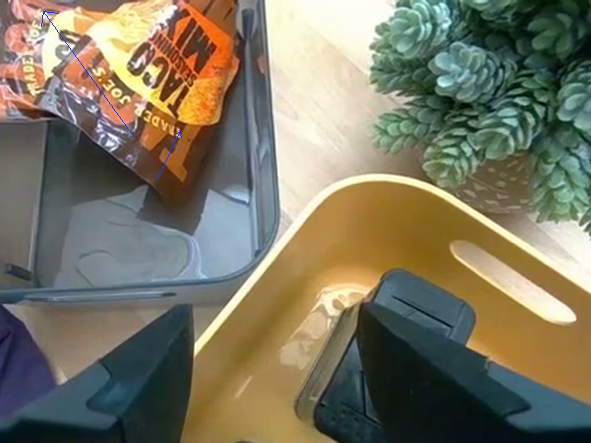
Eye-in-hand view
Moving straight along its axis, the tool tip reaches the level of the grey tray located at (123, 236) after 13.8 cm.
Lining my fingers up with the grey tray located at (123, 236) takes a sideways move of 7.1 cm to the left.
